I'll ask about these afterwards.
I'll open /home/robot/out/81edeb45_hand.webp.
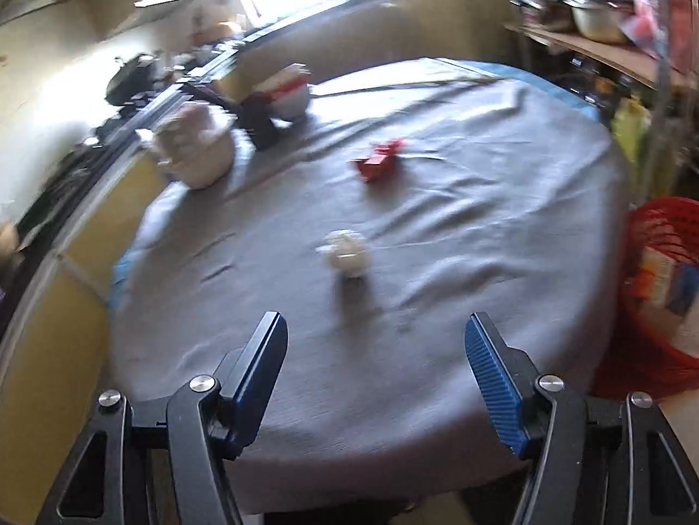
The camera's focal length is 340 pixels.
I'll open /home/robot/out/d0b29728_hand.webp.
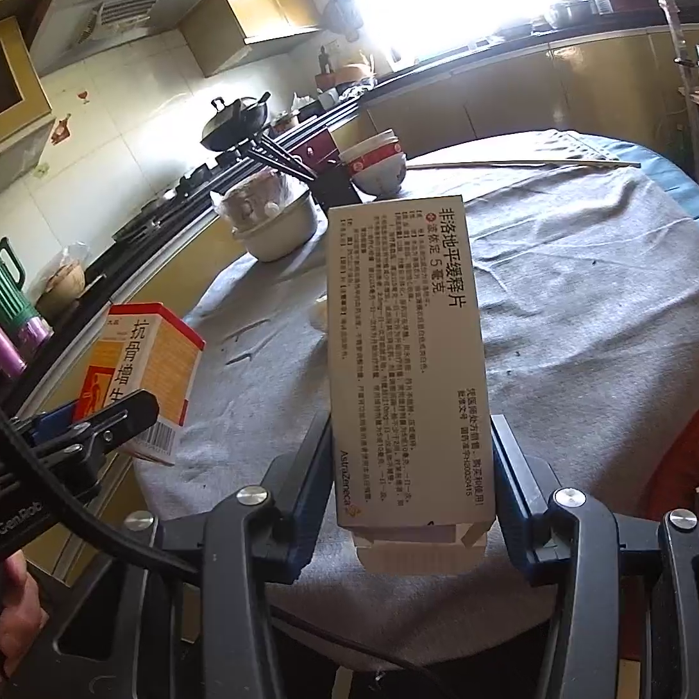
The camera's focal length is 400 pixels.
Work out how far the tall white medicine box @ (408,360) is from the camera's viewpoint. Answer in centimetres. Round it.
11 centimetres
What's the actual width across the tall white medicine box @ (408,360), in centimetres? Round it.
4 centimetres
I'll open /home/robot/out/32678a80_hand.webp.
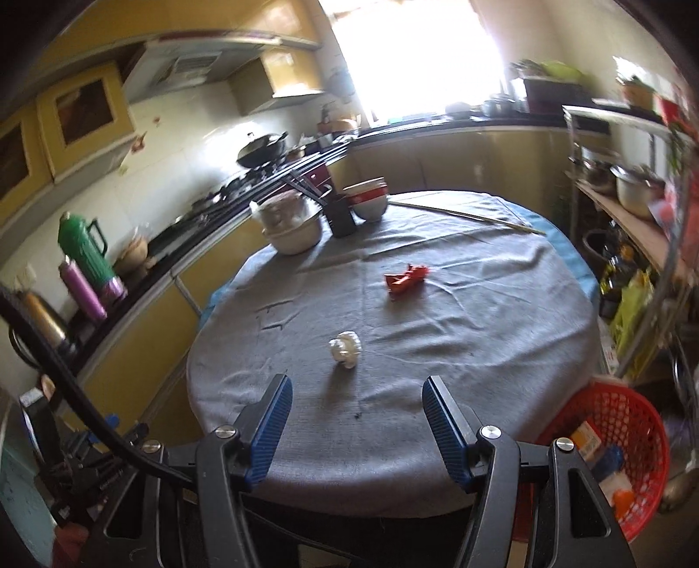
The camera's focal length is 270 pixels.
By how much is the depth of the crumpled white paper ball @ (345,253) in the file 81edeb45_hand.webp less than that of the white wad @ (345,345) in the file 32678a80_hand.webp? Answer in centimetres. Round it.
5 centimetres
